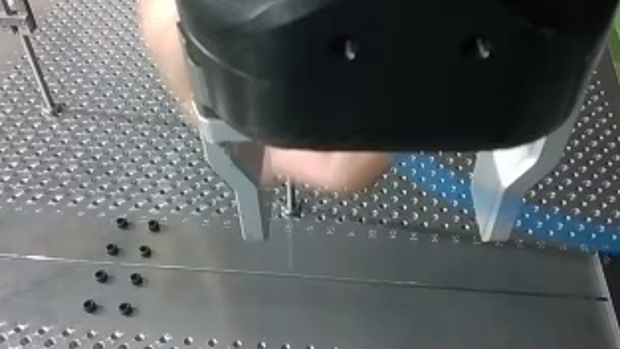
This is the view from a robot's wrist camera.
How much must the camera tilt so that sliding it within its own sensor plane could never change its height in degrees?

43 deg

